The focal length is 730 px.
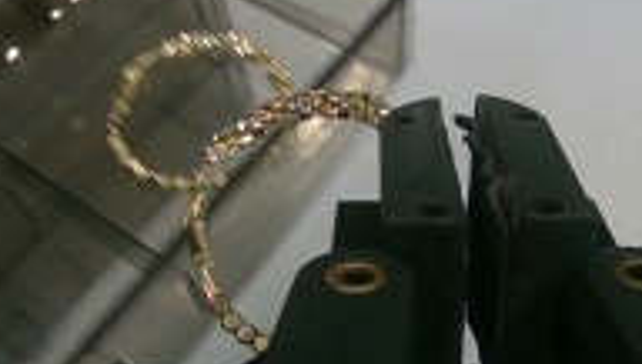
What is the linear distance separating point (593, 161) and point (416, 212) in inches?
7.04

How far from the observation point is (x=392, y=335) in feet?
0.213

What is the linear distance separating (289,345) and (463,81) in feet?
0.694

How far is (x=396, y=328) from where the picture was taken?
65mm

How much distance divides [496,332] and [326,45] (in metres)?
0.116

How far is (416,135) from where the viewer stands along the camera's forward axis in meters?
0.097

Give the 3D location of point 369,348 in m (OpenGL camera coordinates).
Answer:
(0.004, -0.014, -0.063)

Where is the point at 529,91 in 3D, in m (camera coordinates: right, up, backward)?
(0.076, 0.033, -0.257)

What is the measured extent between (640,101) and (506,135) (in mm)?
183

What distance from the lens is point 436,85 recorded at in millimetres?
263

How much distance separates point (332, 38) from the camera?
17.9cm

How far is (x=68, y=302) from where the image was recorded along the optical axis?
0.749 feet

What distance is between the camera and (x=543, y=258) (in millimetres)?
76

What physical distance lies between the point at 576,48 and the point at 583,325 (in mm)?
216

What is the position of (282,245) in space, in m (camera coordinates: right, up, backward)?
(-0.011, -0.020, -0.235)

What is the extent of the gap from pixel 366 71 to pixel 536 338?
91mm

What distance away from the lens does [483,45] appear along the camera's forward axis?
0.270 meters

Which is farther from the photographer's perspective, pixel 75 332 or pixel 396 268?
pixel 75 332

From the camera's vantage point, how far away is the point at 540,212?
0.255 feet
